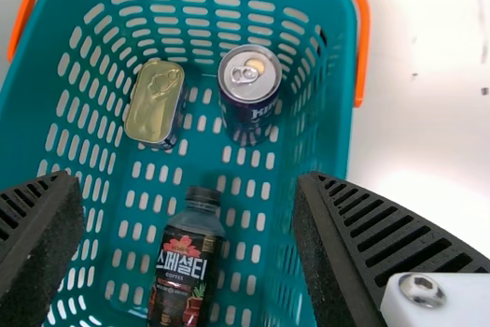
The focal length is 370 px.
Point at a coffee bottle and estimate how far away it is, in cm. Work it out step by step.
Position in the image: (182, 285)
Edge pixels: (156, 263), (214, 274)
Size in pixels = √((214 - 156)² + (274 - 263)²) = 59 px
Physical size ≈ 6.1 cm
Depth = focal length × physical size / size in pixels = 370 × 6.1 / 59 = 38.3 cm
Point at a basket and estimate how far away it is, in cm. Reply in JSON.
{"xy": [17, 145], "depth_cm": 28.8}
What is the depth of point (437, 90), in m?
0.311
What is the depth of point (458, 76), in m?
0.312
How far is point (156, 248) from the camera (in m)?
0.439
